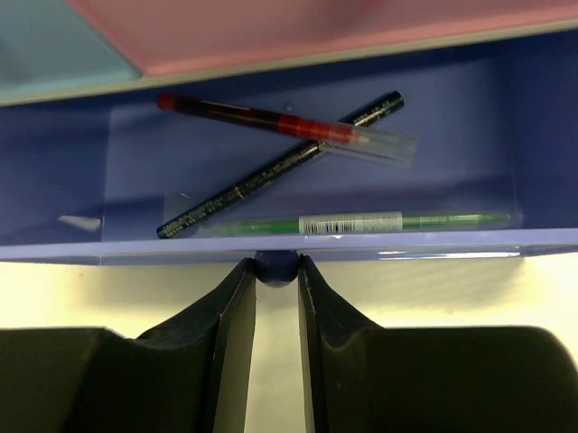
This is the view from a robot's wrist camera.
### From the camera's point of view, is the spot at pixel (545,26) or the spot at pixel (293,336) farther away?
the spot at pixel (293,336)

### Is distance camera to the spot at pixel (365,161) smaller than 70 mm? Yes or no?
no

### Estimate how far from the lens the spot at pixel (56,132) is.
168 mm

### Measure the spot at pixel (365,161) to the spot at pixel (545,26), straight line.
92 mm

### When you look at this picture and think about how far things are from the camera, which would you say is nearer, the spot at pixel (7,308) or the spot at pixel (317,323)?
the spot at pixel (317,323)

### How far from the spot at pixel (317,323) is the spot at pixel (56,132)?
160 mm

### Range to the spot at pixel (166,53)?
105 mm

